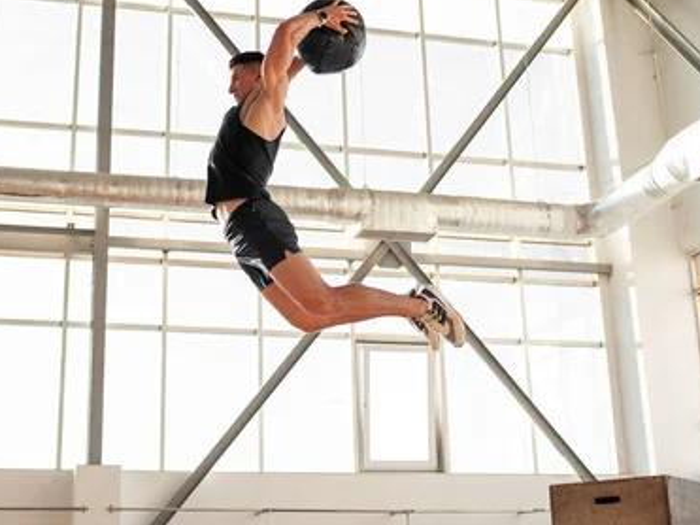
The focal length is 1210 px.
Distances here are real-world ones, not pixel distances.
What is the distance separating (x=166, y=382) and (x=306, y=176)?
9.98 feet

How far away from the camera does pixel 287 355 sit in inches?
517

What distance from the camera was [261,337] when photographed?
45.0ft

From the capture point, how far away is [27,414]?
12727 millimetres

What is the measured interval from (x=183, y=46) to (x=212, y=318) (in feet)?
11.0

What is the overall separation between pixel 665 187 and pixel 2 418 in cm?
732

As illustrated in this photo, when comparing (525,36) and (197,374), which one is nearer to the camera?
(197,374)

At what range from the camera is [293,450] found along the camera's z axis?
13.5 meters

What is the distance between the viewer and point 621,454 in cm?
1458

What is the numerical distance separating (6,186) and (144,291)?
85.3 inches

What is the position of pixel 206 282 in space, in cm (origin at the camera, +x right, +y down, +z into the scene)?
(-165, 23, 1383)

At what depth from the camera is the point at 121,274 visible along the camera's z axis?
1353cm

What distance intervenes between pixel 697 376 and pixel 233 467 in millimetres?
5603

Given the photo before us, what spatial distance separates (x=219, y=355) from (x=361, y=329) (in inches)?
68.2

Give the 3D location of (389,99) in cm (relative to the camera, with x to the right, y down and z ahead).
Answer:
(50, -205, 1517)

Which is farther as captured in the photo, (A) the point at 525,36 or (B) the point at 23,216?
(A) the point at 525,36

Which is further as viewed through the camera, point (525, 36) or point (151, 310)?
point (525, 36)

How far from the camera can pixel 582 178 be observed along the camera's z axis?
1572 cm

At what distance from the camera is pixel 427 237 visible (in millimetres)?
13386

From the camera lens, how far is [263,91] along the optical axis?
20.4 ft

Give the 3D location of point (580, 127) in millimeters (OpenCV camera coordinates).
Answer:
(2978, -1751, 15801)
